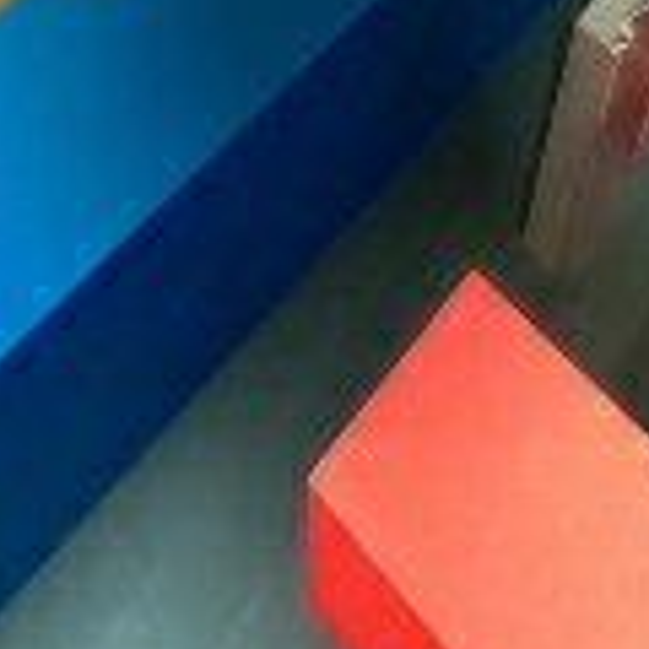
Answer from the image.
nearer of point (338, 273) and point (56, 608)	Point (56, 608).
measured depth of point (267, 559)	12 centimeters.
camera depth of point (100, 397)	11 centimeters.
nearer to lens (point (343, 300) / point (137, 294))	Point (137, 294).
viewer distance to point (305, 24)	11 centimeters.
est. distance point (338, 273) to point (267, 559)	4 centimeters.
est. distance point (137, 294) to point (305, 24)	4 centimeters.
